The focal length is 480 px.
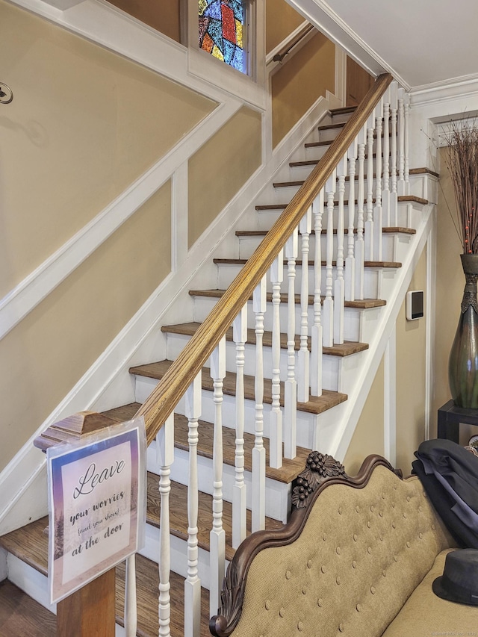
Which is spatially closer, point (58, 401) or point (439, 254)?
point (58, 401)

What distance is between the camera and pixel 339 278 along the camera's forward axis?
2.22m

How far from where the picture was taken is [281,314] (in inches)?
101

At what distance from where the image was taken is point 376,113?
8.23 ft

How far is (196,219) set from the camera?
9.62ft

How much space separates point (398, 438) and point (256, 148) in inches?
84.5

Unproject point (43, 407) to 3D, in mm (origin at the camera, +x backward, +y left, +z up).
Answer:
(-2150, 876, -399)

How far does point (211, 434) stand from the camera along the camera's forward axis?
7.02ft

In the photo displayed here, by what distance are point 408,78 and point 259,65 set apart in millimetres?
1148

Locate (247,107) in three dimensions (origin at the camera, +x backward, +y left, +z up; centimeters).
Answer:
(-329, -6, 144)

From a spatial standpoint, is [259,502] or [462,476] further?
[462,476]

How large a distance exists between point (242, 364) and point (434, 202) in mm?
2052

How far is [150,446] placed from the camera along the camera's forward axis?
232 centimetres

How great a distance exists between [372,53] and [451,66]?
1.57ft

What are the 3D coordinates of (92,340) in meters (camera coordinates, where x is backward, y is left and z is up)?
(-2.36, 0.72, -0.11)

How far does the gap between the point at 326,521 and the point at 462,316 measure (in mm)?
1547

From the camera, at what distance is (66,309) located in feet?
7.29

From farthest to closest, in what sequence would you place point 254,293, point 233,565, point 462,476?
point 462,476 > point 254,293 > point 233,565

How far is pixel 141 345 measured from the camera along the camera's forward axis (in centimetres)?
260

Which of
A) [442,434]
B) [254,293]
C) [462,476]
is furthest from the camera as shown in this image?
[442,434]

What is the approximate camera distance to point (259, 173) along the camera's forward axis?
340cm

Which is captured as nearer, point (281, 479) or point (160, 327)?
point (281, 479)

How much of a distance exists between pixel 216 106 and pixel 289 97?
0.95 meters
